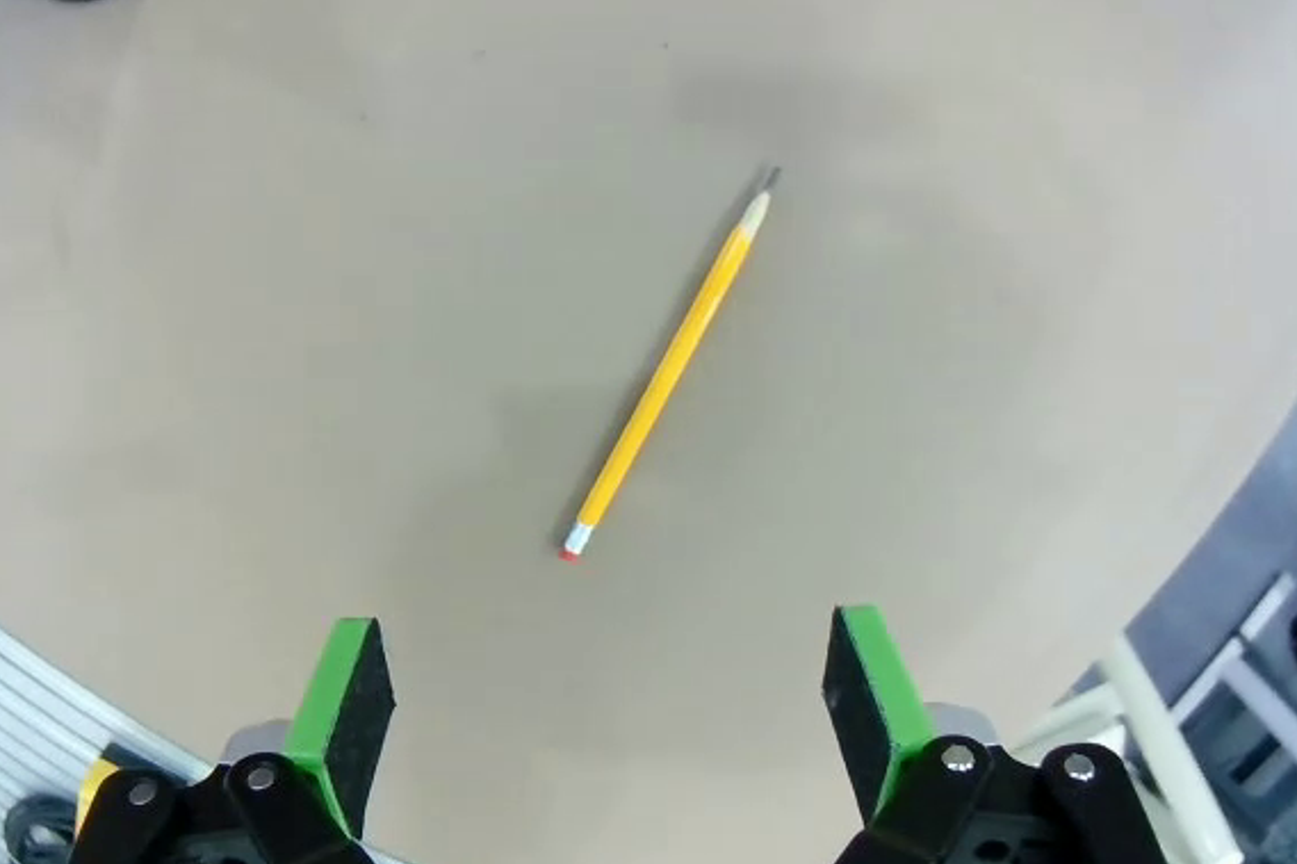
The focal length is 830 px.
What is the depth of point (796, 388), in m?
0.29
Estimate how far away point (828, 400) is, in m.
0.29
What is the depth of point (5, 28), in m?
0.23
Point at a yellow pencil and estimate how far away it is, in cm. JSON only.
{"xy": [728, 263], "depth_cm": 26.9}
